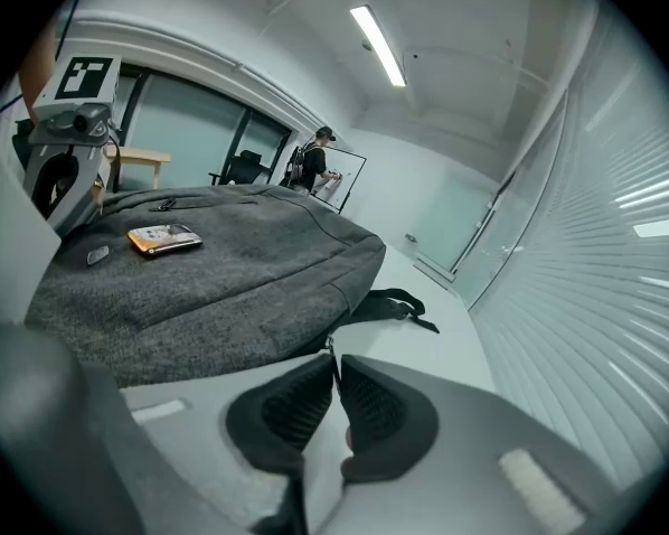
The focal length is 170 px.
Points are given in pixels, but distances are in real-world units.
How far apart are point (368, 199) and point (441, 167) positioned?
138.5 cm

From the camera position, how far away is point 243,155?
2.17 metres

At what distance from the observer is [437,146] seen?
87.38 inches

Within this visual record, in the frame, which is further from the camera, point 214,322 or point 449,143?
point 449,143

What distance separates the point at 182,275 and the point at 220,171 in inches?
126.15

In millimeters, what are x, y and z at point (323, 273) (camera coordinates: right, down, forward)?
(-11, 6, 171)

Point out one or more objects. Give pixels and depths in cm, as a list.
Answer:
- person [311, 165]: 226.0 cm

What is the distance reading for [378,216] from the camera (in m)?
2.91

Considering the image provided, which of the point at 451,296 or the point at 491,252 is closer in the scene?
the point at 451,296

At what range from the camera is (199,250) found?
0.468 ft

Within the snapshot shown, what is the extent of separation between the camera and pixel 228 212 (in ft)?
0.73

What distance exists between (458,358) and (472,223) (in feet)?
8.85

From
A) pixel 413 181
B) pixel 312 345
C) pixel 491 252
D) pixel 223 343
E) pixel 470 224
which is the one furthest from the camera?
pixel 413 181

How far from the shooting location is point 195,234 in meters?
0.15

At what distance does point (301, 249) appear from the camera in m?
0.22

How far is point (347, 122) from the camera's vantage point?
2.91m

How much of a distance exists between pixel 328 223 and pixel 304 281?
158 millimetres

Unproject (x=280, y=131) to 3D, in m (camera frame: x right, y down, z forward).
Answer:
(-1.024, -2.545, 2.598)
